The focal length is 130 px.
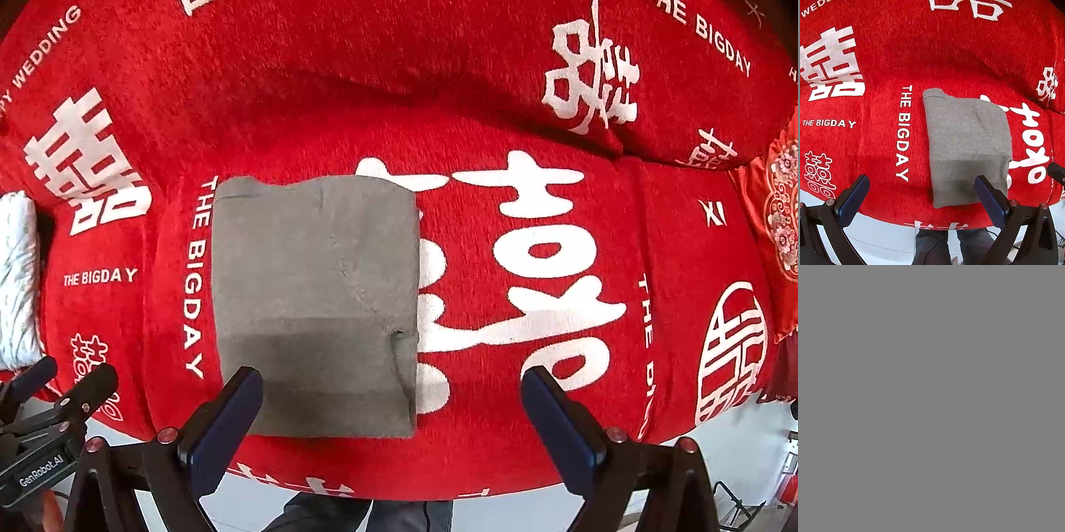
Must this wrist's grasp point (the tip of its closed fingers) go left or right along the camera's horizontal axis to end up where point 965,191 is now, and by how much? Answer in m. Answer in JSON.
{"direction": "right", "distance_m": 0.092}

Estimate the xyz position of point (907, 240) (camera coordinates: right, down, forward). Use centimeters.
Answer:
(-16.5, 79.9, 67.7)

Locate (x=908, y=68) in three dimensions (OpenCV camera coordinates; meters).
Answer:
(-0.073, -0.212, 0.376)

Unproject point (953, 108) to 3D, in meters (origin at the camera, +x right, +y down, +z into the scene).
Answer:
(0.056, -0.062, 0.327)

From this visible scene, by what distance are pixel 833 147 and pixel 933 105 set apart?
0.359 meters

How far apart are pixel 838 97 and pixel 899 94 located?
0.261m

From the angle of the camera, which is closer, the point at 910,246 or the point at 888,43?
the point at 888,43

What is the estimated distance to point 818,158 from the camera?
314 mm

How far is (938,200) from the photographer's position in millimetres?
261

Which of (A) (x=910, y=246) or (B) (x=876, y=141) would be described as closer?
(B) (x=876, y=141)

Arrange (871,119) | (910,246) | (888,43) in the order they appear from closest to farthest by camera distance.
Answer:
(888,43), (871,119), (910,246)

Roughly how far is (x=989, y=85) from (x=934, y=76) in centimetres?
20.2

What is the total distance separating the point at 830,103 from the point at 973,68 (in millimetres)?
545

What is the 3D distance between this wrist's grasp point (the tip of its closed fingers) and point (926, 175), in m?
0.200

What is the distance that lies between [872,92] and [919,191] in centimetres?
37.5

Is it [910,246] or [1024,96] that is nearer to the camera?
[1024,96]

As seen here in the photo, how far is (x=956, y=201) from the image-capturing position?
26.0cm

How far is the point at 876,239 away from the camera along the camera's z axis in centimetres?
65.6

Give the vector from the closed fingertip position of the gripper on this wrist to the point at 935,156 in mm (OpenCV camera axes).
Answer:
(20, 13, 156)

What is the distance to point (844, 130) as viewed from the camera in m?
0.358

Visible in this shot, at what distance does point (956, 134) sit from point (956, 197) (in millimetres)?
148

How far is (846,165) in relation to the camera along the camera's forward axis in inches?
13.00

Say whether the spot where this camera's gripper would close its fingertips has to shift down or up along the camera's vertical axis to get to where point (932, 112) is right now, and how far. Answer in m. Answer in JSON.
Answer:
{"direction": "up", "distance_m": 0.090}

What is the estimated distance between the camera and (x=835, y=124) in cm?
35.6

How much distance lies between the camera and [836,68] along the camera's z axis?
33.5 centimetres

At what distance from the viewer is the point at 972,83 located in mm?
407

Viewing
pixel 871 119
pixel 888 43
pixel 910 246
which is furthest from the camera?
pixel 910 246
